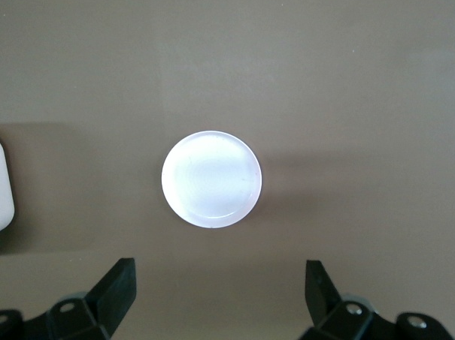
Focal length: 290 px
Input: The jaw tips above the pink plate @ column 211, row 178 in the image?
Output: no
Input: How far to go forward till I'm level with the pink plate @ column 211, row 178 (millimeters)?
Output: 390
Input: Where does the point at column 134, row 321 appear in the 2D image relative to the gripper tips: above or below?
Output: below
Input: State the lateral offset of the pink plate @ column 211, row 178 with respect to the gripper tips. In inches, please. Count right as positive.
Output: -1.7
